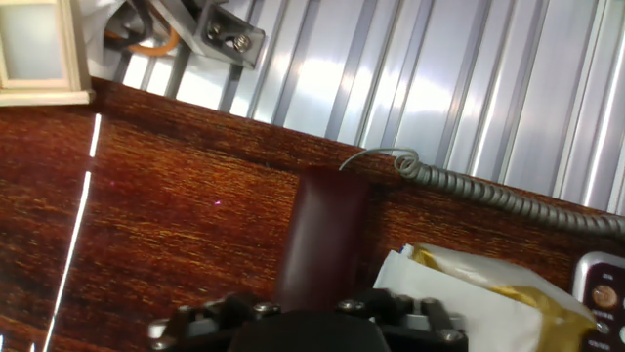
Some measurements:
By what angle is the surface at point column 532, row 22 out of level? ~0 degrees
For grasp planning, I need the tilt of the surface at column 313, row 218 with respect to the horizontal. ~6 degrees
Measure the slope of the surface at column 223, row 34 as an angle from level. ~58 degrees
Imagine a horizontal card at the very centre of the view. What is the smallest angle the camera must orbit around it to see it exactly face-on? ~6 degrees
